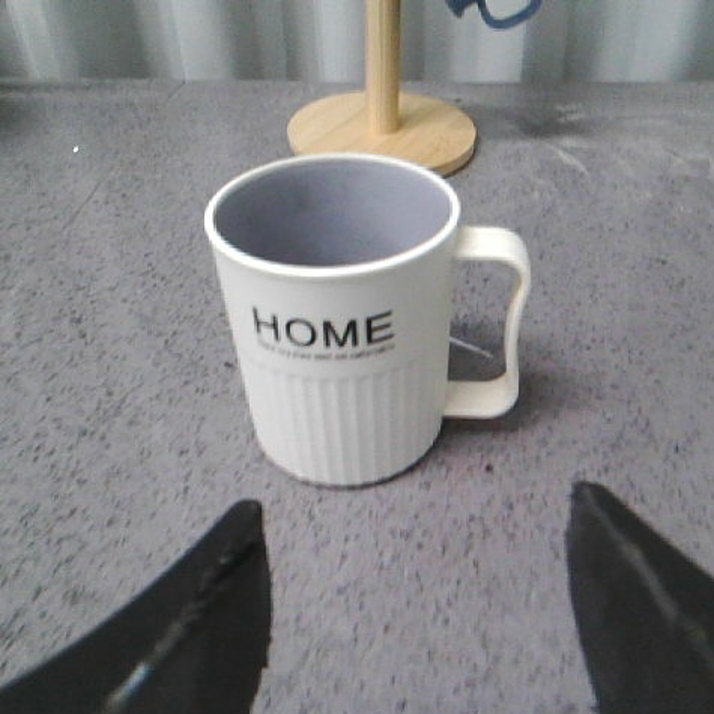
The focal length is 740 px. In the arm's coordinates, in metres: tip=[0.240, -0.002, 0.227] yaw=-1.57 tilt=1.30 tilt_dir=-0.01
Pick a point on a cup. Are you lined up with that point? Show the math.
Cup: at (335, 316)
Going straight down, the gripper lands: below the image
Error right in the image ≈ -0.024 m
Error up in the image ≈ 0.110 m
Image right, in the arm's axes = (cos(yaw), sin(yaw)) = (cos(-1.57), sin(-1.57)) = (0.001, -1.000)
Image up, in the arm's axes = (-sin(yaw), cos(yaw)) = (1.000, 0.001)
Move = error right × image right + error up × image up = -0.024 × (0.001, -1.000) + 0.110 × (1.000, 0.001) = (0.110, 0.024) m
New position = tip + move = (0.240, -0.002) + (0.110, 0.024) = (0.350, 0.022) m
Length of the move = √(0.110² + 0.024²) = 0.113 m
Lined up (within 0.02 m)? 0.113 ≥ 0.02, so no
